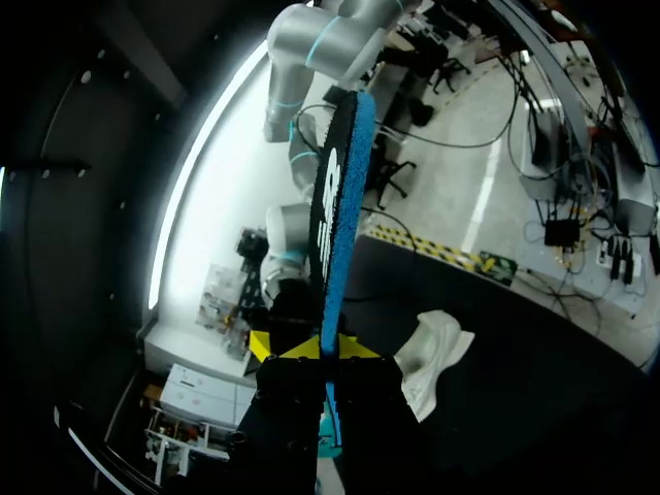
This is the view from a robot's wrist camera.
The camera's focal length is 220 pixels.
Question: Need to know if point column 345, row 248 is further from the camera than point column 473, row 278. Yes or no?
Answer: No.

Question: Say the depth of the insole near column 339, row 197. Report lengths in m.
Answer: It's about 0.07m away.

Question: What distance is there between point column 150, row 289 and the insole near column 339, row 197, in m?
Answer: My estimate is 3.42m.

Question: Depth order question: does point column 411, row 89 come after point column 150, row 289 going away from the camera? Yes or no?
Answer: Yes.

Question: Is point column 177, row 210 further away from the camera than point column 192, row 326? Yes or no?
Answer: No.

